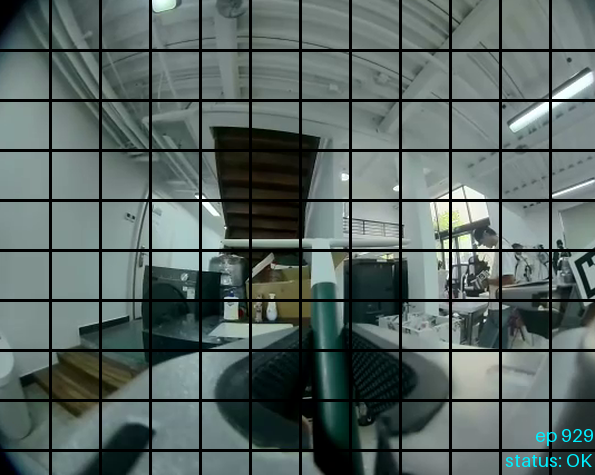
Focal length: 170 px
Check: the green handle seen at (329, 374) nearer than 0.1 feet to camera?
no
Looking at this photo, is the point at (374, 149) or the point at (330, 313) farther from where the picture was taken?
the point at (374, 149)
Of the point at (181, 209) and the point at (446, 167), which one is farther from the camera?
the point at (181, 209)
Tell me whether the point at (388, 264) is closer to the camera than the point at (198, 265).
yes
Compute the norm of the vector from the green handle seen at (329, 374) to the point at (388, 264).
5.9 feet
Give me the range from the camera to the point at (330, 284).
0.4 feet
